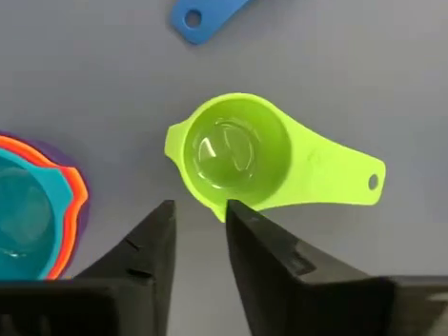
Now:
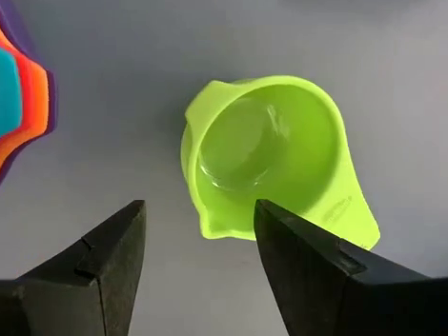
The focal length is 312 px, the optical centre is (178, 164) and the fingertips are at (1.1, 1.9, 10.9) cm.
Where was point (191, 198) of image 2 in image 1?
[200, 201]
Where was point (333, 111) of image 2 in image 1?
[263, 103]
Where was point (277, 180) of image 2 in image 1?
[263, 165]
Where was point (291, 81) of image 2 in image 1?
[216, 101]
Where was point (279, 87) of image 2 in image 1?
[214, 106]
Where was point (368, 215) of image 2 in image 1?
[355, 153]
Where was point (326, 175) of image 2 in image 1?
[288, 147]
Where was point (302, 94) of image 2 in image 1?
[236, 102]
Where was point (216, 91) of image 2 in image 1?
[174, 132]
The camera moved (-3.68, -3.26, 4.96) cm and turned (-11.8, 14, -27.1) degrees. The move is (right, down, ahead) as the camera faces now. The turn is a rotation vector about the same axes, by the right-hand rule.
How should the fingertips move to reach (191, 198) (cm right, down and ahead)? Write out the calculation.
Same point in image 1: (200, 201)
Lens distortion: small
Corrected for the turn = (200, 201) rotated by (11.8, -14, 27.1) degrees = (121, 127)
Disparity in y = 127 − 198 = -71 px
Pixels from centre = 127 − 164 = -37 px
Depth = (focal length × move down − pixels from centre × move ahead) ÷ disparity = (312 × (-3.26) − (-37) × 4.96) ÷ (-71) = (-1017.12 − (-183.52)) ÷ (-71) = -833.6 ÷ (-71) = 11.7 cm
Right of the camera = (x − centre x) × depth ÷ focal length = (191 − 178) × 11.7 ÷ 312 = 0.5 cm
Down from the camera = (y − centre y) × depth ÷ focal length = (198 − 164) × 11.7 ÷ 312 = 1.3 cm
Offset = (right, down, depth) − fingertips = (0.5, 1.3, 11.7) − (1.1, 1.9, 10.9) = (-0.6, -0.6, 0.8) cm
Would the fingertips close on that exact spot? maybe
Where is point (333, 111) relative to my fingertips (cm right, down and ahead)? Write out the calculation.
Same point in image 1: (263, 103)
Lens distortion: small
Corrected for the turn = (263, 103) rotated by (11.8, -14, 27.1) degrees = (223, 68)
Disparity in x = 223 − 333 = -110 px
Pixels from centre = 223 − 178 = 45 px
Depth = (focal length × move right − pixels from centre × move ahead) ÷ disparity = (312 × (-3.68) − 45 × 4.96) ÷ (-110) = (-1148.16 − 223.2) ÷ (-110) = -1371.36 ÷ (-110) = 12.5 cm
Right of the camera = (x − centre x) × depth ÷ focal length = (333 − 178) × 12.5 ÷ 312 = 6.2 cm
Down from the camera = (y − centre y) × depth ÷ focal length = (111 − 164) × 12.5 ÷ 312 = -2.1 cm
Offset = (right, down, depth) − fingertips = (6.2, -2.1, 12.5) − (1.1, 1.9, 10.9) = (5.1, -4.0, 1.6) cm
Would the fingertips close on that exact spot? no
